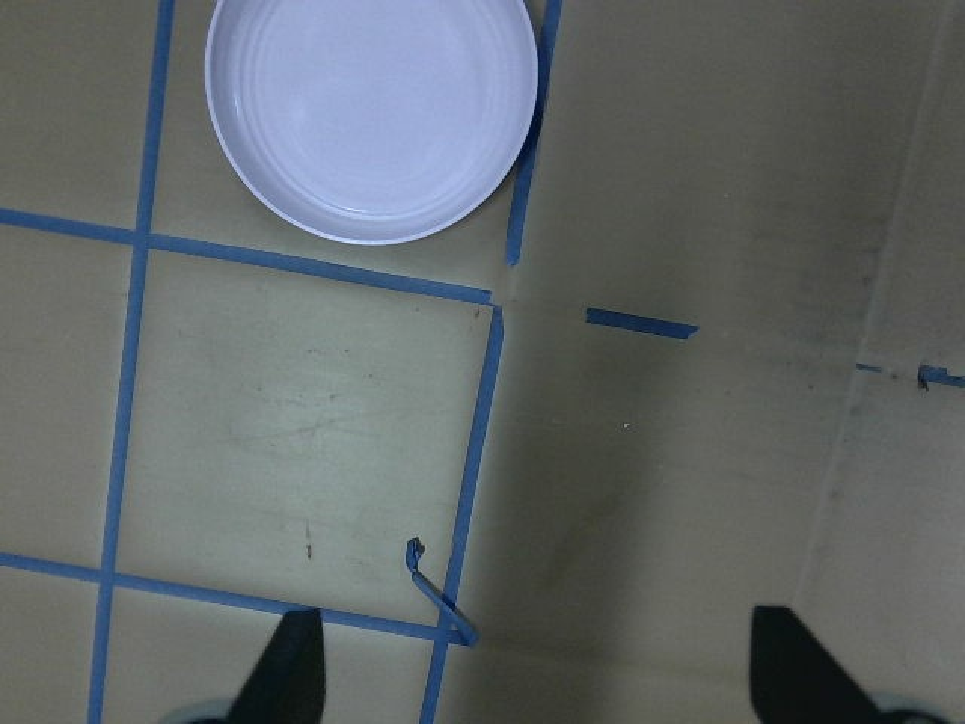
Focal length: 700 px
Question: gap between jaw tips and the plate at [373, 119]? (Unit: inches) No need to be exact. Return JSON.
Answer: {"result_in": 14}

